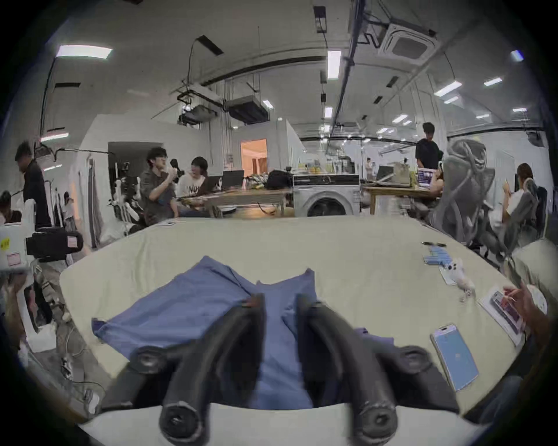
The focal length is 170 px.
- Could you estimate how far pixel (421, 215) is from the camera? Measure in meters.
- 1.003 meters
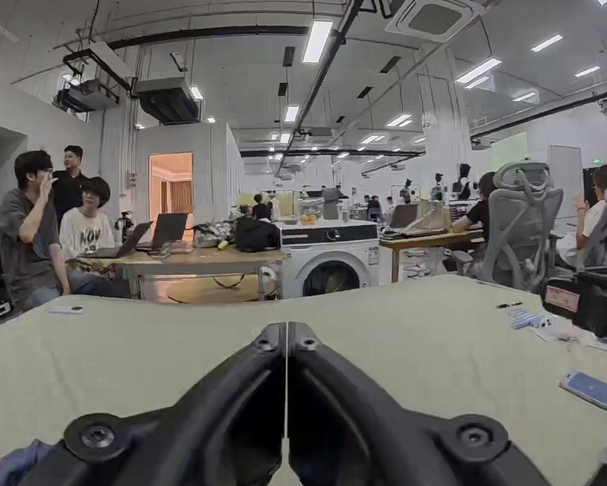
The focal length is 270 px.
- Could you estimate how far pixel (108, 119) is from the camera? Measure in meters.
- 4.659 meters
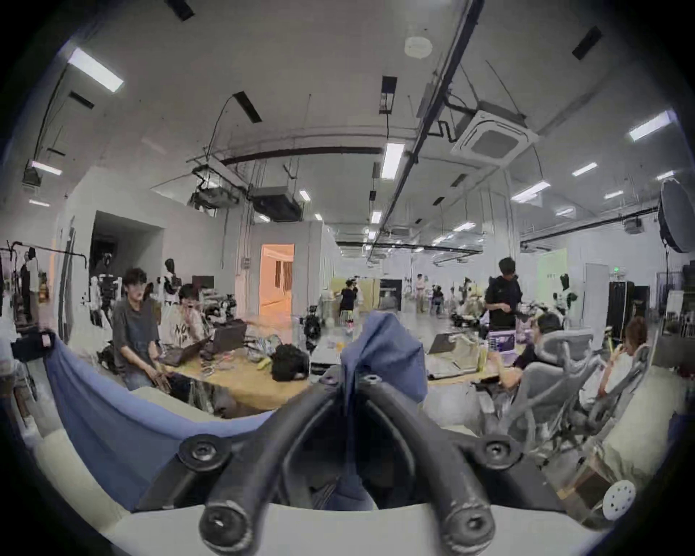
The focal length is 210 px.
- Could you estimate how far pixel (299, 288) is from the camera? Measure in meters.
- 6.111 meters
